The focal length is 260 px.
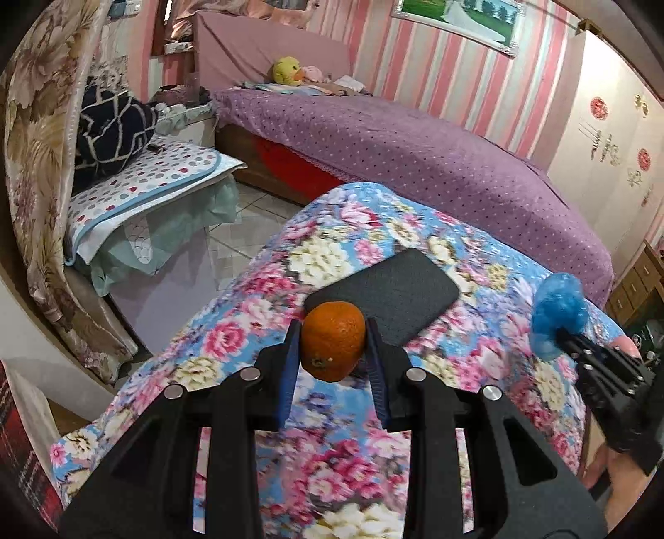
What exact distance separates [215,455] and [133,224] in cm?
45.7

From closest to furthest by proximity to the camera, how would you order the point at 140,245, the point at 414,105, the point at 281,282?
the point at 281,282 → the point at 140,245 → the point at 414,105

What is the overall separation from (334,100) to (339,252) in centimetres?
140.4

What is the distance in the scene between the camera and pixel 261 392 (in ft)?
0.23

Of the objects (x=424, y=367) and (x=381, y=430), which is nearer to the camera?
(x=381, y=430)

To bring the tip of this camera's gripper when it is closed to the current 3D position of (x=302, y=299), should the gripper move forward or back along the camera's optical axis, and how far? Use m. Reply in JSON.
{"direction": "forward", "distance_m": 0.084}

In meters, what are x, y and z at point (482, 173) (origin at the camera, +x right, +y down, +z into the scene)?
(0.546, -0.330, 0.777)

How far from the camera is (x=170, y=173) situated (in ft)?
1.28

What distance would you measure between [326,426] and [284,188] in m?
1.10

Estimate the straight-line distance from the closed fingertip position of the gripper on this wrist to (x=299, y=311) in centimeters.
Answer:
7.9

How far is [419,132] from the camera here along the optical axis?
100.3cm

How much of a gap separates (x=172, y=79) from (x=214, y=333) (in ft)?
4.81

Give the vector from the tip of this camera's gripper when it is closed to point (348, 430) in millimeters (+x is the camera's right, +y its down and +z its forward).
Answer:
(11, 75, 13)

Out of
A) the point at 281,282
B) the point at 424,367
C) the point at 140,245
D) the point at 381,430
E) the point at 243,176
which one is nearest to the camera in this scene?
the point at 381,430

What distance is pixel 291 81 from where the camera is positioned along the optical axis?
1333mm

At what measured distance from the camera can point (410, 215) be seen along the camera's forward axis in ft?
1.13

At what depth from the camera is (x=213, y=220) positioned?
55.4 cm

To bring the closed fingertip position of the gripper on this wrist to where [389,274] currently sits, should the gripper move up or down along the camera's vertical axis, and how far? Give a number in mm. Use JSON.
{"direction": "up", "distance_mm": 25}

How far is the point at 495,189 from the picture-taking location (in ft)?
2.43

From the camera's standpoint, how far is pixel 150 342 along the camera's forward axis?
523 millimetres

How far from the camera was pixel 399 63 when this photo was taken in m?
2.01

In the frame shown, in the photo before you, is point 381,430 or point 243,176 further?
point 243,176

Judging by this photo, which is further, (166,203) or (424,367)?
(166,203)

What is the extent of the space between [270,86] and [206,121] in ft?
1.62

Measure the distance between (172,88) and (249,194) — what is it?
2.419ft

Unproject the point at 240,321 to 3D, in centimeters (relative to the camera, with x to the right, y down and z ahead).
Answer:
(-7.1, 4.5, 19.0)

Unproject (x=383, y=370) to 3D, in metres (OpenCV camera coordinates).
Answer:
(0.017, 0.036, 0.080)
